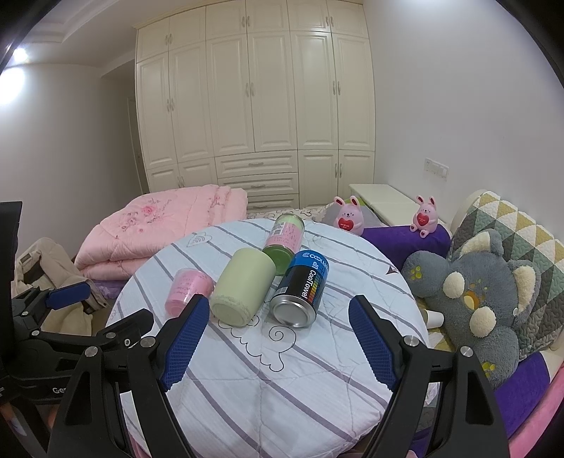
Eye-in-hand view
What's the can at [301, 294]'s width? In millimeters, please.
Answer:
Around 61 millimetres across.
Find the distance between the can at [301, 294] and the camera. In millimeters, please.
Answer:
Close to 268 millimetres.
